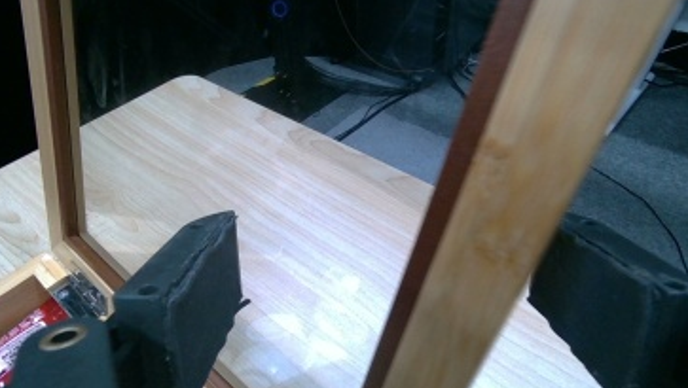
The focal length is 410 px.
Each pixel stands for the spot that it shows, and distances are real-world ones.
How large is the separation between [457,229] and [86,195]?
22.0cm

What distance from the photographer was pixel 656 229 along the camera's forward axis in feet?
3.652

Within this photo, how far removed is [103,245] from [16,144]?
4.159 feet

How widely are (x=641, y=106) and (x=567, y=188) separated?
1808mm

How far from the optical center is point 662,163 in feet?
4.221

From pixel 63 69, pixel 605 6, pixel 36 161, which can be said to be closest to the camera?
pixel 605 6

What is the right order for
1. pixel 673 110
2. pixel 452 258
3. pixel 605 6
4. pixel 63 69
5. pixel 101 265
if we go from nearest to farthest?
pixel 605 6, pixel 452 258, pixel 63 69, pixel 101 265, pixel 673 110

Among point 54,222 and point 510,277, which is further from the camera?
point 54,222

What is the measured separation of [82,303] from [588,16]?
0.794ft

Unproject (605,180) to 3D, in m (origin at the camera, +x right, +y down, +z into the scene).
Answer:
(0.805, -0.041, 1.250)

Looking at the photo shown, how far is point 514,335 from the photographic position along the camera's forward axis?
26.3cm

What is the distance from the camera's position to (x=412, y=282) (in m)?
0.092

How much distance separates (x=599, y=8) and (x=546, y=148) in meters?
0.022

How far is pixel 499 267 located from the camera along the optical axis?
0.079m

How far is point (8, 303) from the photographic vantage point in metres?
0.223

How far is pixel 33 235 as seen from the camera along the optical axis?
0.344 meters

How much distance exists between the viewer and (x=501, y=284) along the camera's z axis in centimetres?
7.9

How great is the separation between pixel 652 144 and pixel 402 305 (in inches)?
63.95

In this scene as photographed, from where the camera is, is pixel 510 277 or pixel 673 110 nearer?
pixel 510 277

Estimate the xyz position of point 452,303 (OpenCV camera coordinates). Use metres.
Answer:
(0.023, 0.023, 0.086)

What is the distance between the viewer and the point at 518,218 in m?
0.075

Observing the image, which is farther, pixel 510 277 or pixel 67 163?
pixel 67 163

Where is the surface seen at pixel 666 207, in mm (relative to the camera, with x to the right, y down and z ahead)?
(928, 38, 1162)
